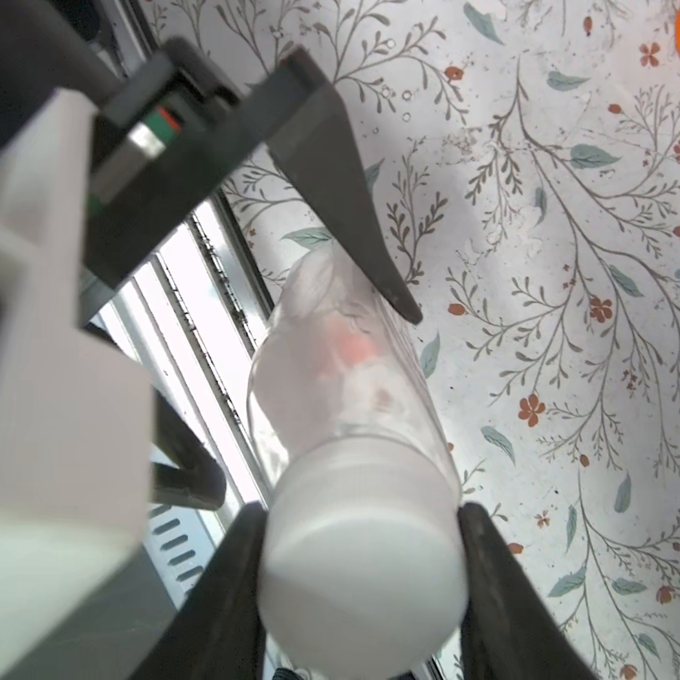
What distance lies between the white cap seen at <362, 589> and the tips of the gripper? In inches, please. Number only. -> 0.7
